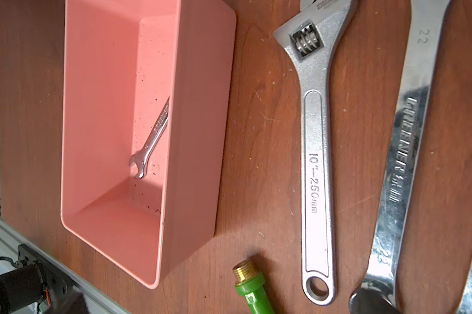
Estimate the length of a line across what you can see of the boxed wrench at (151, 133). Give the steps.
Physical span: about 8.6 cm
Edges: (137, 168), (166, 101)
Apparent span = sqrt((166 - 137)^2 + (168 - 101)^2) = 73 px
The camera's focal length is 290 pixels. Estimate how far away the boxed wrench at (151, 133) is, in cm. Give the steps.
Distance = focal length * physical span / apparent span = 290 * 8.6 / 73 = 34.2 cm
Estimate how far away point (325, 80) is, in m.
0.210
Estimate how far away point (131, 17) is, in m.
0.317
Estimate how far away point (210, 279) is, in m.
0.303
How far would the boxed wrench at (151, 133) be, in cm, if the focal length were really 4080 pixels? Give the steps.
Distance = focal length * physical span / apparent span = 4080 * 8.6 / 73 = 480.7 cm
